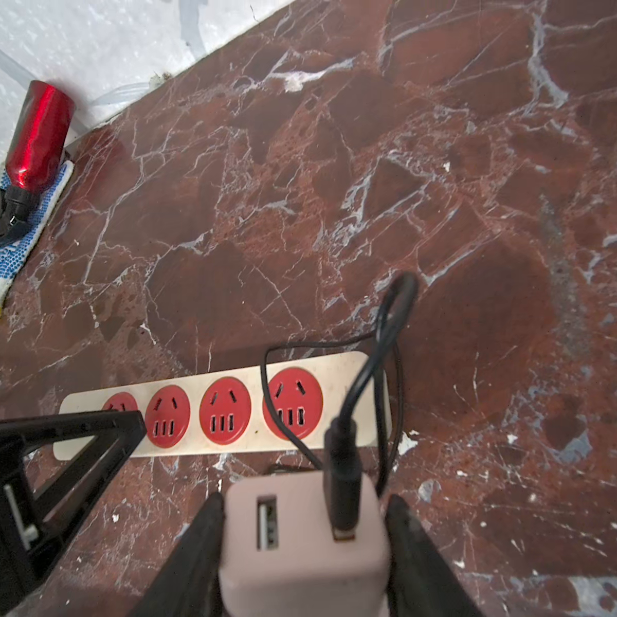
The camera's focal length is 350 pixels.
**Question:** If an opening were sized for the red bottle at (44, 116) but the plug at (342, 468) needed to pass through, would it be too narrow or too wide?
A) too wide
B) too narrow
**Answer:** A)

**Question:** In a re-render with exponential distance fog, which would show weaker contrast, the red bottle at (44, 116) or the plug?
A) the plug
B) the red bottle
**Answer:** B)

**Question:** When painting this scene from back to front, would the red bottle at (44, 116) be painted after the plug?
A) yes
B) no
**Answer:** B)

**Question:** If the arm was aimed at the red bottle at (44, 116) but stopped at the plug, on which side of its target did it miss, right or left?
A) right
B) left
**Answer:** A)

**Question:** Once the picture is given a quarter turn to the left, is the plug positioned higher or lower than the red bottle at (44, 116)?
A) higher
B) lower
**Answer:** A)

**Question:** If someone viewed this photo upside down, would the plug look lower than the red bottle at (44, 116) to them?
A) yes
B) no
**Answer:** B)

